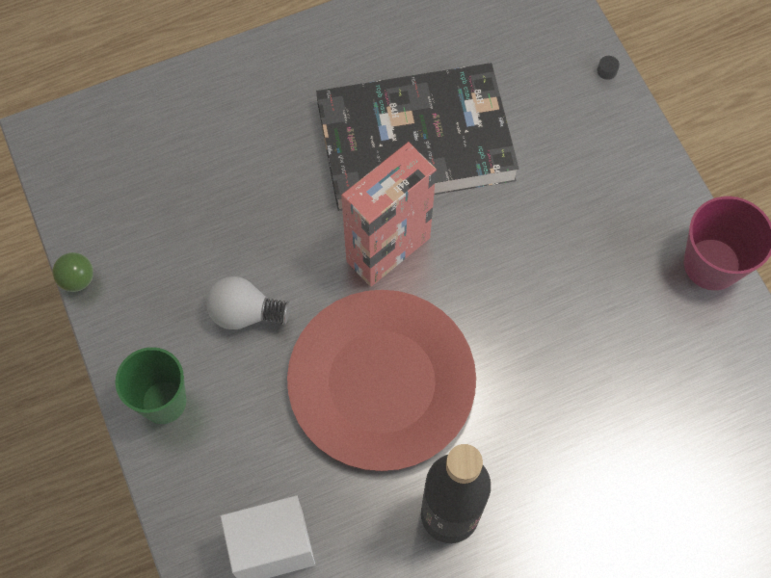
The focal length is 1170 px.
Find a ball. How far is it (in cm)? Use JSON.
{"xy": [72, 272], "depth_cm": 124.3}
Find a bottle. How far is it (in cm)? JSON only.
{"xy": [455, 494], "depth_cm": 102.1}
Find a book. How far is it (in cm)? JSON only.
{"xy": [425, 118], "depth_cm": 132.6}
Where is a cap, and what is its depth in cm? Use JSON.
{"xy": [608, 67], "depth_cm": 136.8}
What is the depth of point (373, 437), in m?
1.21
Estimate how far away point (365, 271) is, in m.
1.25
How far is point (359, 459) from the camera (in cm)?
119.4
